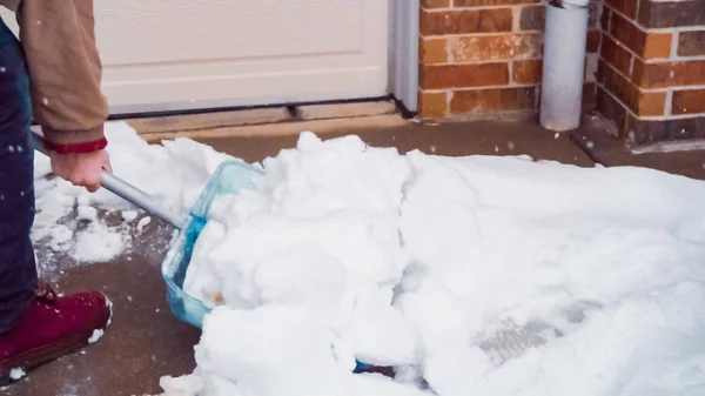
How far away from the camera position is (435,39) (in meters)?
2.83

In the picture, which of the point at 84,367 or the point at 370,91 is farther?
the point at 370,91

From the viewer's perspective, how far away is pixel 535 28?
2863 mm

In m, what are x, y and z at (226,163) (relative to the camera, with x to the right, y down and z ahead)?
(-0.29, -0.08, 1.97)

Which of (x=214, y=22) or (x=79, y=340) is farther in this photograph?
(x=214, y=22)

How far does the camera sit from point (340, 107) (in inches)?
119

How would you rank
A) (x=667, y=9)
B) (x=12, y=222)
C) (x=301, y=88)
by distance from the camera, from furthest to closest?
(x=301, y=88) > (x=667, y=9) > (x=12, y=222)

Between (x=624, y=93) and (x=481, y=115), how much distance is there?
1.57ft

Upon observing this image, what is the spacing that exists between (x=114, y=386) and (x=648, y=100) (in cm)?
178

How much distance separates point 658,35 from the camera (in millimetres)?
2553

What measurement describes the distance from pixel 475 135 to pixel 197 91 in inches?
37.1

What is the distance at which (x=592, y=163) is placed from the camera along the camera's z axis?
2.64 metres

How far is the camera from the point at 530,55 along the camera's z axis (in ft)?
9.52

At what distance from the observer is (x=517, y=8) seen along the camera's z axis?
282 centimetres

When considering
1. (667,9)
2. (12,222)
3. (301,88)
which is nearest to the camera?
(12,222)

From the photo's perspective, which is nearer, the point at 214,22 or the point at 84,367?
the point at 84,367

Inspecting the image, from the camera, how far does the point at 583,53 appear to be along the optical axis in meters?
2.79

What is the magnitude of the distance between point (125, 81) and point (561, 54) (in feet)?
4.67

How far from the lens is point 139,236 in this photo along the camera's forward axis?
2213 millimetres

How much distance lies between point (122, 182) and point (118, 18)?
1172 millimetres

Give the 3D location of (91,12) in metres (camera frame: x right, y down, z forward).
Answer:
(-0.46, -0.33, 1.54)

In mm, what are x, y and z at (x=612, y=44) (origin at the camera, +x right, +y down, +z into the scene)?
(843, -499, 2824)

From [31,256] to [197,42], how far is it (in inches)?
52.6
